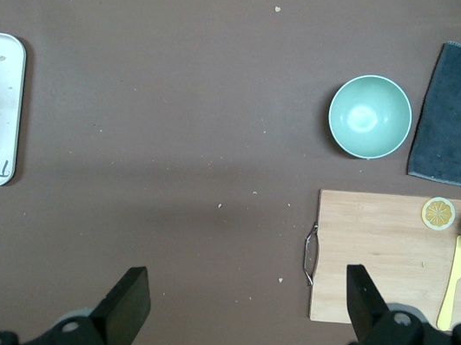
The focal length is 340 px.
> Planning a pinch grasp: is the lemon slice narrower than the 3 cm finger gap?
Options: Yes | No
No
